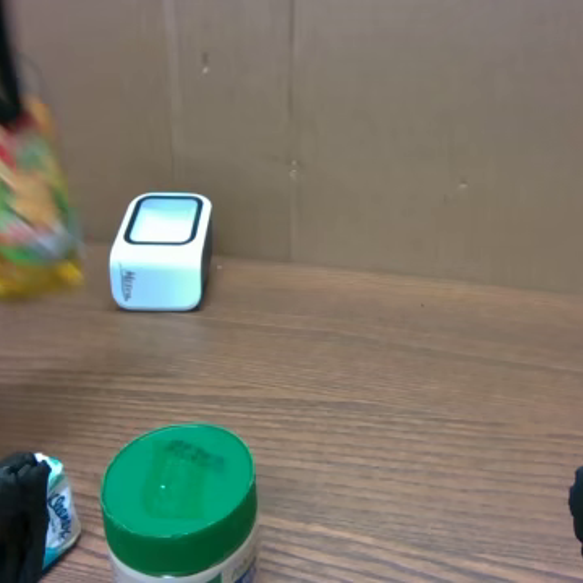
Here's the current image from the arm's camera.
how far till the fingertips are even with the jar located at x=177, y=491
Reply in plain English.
0.089 meters in the pointing direction.
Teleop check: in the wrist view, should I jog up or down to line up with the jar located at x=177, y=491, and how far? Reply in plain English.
Nudge it 0.093 meters down.
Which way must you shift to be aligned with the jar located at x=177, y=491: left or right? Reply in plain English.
Going by the photo, left.
